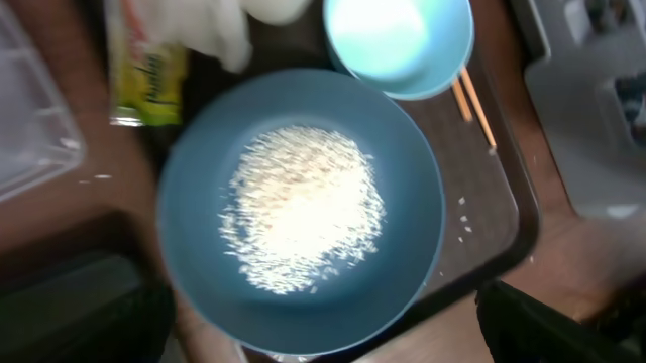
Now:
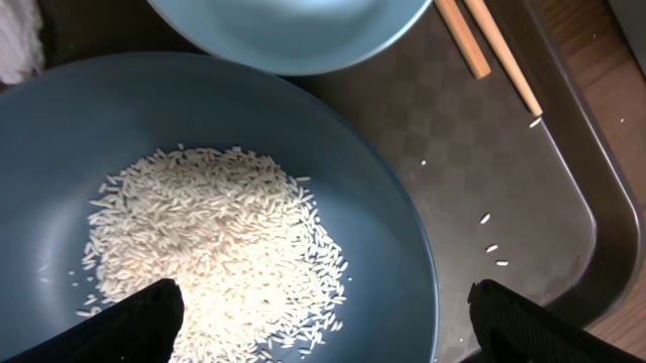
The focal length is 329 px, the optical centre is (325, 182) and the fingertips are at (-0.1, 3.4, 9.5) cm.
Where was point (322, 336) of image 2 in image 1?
[363, 255]
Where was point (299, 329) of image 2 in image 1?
[350, 247]
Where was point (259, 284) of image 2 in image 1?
[335, 214]
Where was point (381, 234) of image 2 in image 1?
[411, 192]
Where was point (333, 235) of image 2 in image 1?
[380, 193]
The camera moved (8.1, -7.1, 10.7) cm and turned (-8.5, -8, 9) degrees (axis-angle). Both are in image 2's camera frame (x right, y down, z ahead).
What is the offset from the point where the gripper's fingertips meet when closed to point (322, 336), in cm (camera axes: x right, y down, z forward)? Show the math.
In image 1: (363, 255)
Lens distortion: small
Corrected for the turn = (363, 255) rotated by (8.5, 8, -9) degrees = (417, 196)
Parallax in y = 196 − 336 = -140 px
Pixels from centre = 196 − 182 = 14 px
Depth = (focal length × move down − pixels from centre × move ahead) ÷ parallax = (329 × (-7.1) − 14 × 10.7) ÷ (-140) = (-2335.9 − 149.8) ÷ (-140) = -2485.7 ÷ (-140) = 17.8 cm
Right of the camera = (x − centre x) × depth ÷ focal length = (322 − 325) × 17.8 ÷ 329 = -0.2 cm
Down from the camera = (y − centre y) × depth ÷ focal length = (336 − 182) × 17.8 ÷ 329 = 8.3 cm
From the fingertips = (right, down, depth) − fingertips = (-0.2, 8.3, 17.8) − (-0.1, 3.4, 9.5) = (-0.1, 4.9, 8.3) cm
Between the fingers? no
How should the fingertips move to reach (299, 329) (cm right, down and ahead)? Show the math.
In image 1: (350, 247)
Lens distortion: small
Corrected for the turn = (350, 247) rotated by (8.5, 8, -9) degrees = (402, 190)
Parallax in y = 190 − 329 = -139 px
Pixels from centre = 190 − 182 = 8 px
Depth = (focal length × move down − pixels from centre × move ahead) ÷ parallax = (329 × (-7.1) − 8 × 10.7) ÷ (-139) = (-2335.9 − 85.6) ÷ (-139) = -2421.5 ÷ (-139) = 17.4 cm
Right of the camera = (x − centre x) × depth ÷ focal length = (299 − 325) × 17.4 ÷ 329 = -1.4 cm
Down from the camera = (y − centre y) × depth ÷ focal length = (329 − 182) × 17.4 ÷ 329 = 7.8 cm
From the fingertips = (right, down, depth) − fingertips = (-1.4, 7.8, 17.4) − (-0.1, 3.4, 9.5) = (-1.3, 4.4, 7.9) cm
Between the fingers? no
